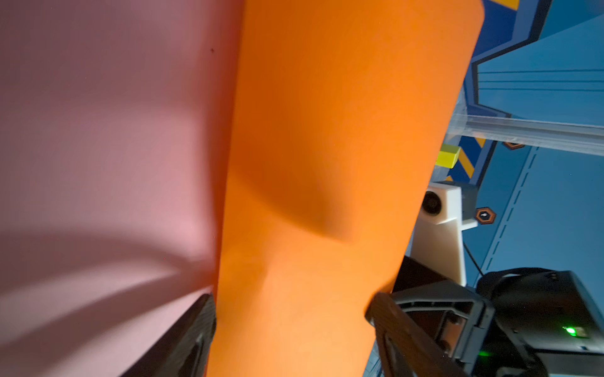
Can you estimate how far the point at <113, 351> is from the pink paper near <98, 163>, in cm? -> My estimate is 7.0 centimetres.
Relative to the camera, is the point at <108, 112> nearer than the point at <182, 233>? Reply YES or NO. -> YES
what is distance of the pink paper near <98, 163> to the camera
I need it in cm. -> Estimated at 6.2 centimetres.
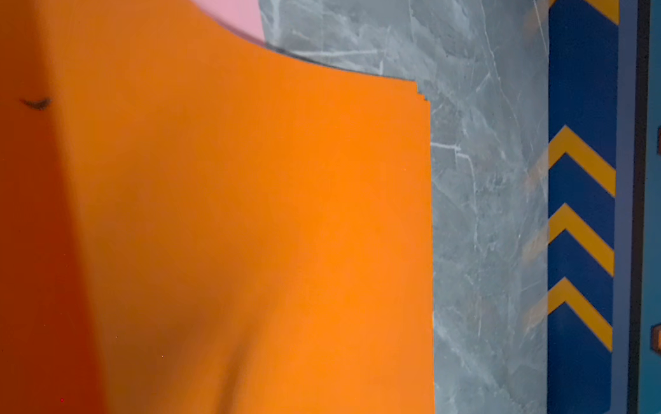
Can you estimate how far the orange sheet near <258, 273> is from the point at <151, 224>, in cm? -> My estimate is 4.1 centimetres.
Relative to the camera, is the point at <132, 353> nearer than the orange sheet near <258, 273>? Reply YES or NO. -> YES
what is distance of the point at <151, 224> to the camera
I need it in cm. -> Estimated at 11.7 centimetres.
